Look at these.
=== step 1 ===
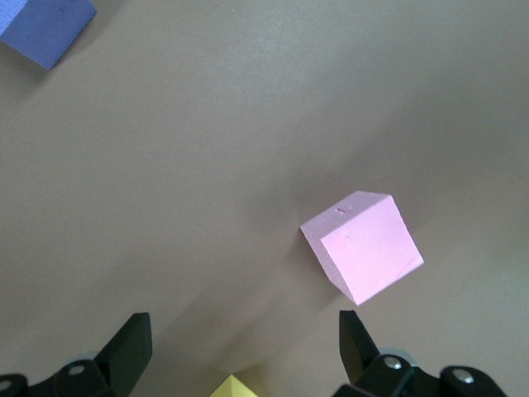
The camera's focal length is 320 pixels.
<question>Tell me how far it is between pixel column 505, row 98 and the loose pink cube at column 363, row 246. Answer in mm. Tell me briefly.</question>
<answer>~218 millimetres</answer>
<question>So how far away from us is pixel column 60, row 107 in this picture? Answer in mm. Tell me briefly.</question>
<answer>252 millimetres from the camera.</answer>
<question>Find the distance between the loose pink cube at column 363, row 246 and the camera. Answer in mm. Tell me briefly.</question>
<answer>Close to 239 millimetres.</answer>
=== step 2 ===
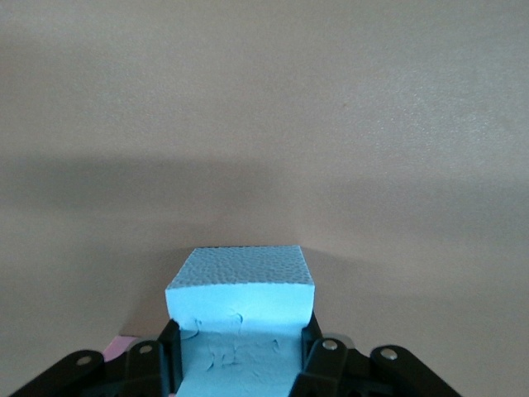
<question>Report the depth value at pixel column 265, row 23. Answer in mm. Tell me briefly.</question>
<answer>Pixel column 265, row 23 sits about 166 millimetres away.</answer>
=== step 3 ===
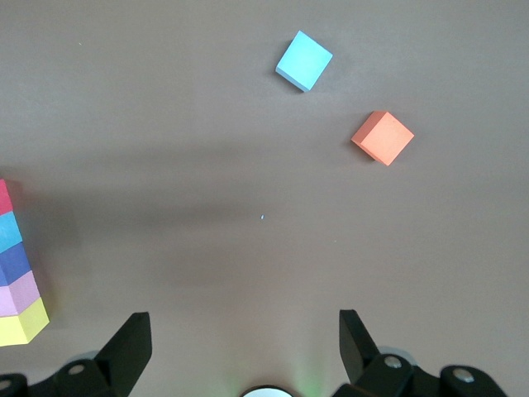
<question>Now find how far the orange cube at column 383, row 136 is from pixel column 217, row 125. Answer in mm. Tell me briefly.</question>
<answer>The distance is about 270 millimetres.</answer>
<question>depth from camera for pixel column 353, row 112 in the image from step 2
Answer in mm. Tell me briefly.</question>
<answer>170 millimetres or so.</answer>
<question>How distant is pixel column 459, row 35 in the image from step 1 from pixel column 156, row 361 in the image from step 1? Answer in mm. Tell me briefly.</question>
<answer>~404 millimetres</answer>
